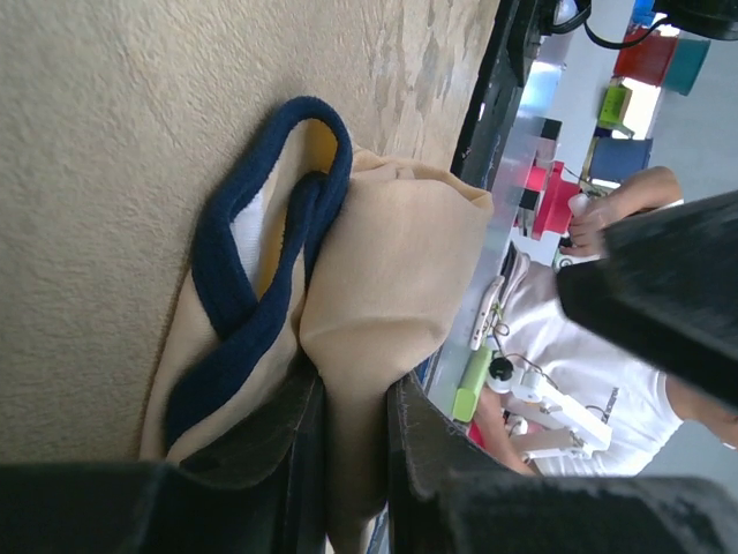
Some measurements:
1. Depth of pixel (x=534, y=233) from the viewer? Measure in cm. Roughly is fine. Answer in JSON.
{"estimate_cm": 103}
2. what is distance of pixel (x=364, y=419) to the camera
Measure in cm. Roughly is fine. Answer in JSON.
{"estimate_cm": 11}
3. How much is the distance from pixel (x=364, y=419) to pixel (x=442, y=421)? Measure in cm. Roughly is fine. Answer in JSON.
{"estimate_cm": 3}
